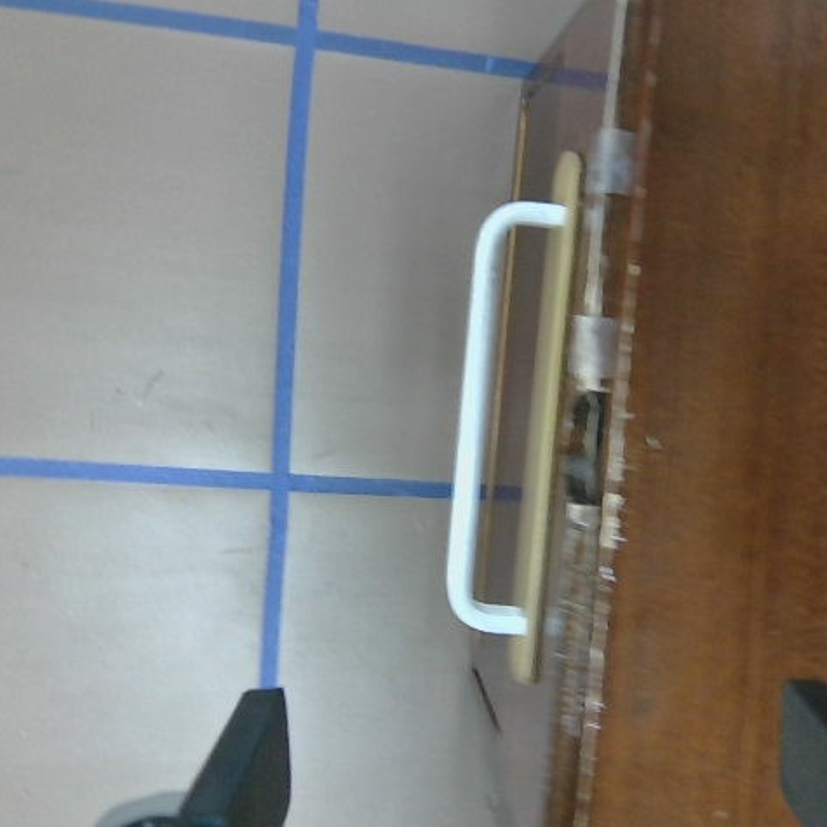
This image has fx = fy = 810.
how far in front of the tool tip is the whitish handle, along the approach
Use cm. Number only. 14.9
